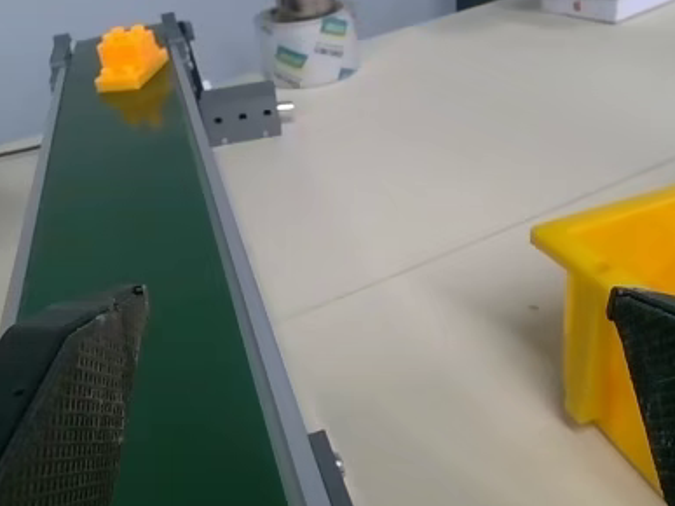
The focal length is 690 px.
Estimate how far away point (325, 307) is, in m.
0.349
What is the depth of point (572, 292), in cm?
23.7
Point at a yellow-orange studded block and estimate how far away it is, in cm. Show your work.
Position in the image: (131, 56)
Opposite edges: (100, 58), (166, 58)
Apparent size = 166 − 100 = 66 px
True size ≈ 4.9 cm
Depth = focal length × true size ÷ apparent size = 690 × 4.9 ÷ 66 = 51.2 cm
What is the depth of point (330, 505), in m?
0.164
